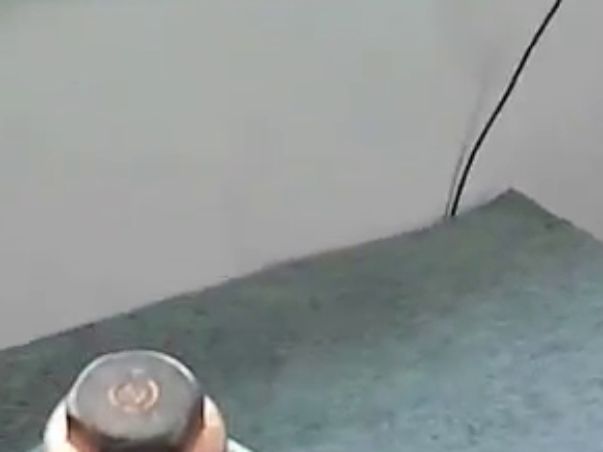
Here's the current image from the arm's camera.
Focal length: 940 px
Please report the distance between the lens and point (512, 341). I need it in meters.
0.590 m
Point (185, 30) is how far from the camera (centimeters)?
53.2 cm
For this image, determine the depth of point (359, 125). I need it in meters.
0.662 m
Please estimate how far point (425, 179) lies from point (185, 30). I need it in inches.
10.5 in
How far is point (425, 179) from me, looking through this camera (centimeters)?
73.5 cm
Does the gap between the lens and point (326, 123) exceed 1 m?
No
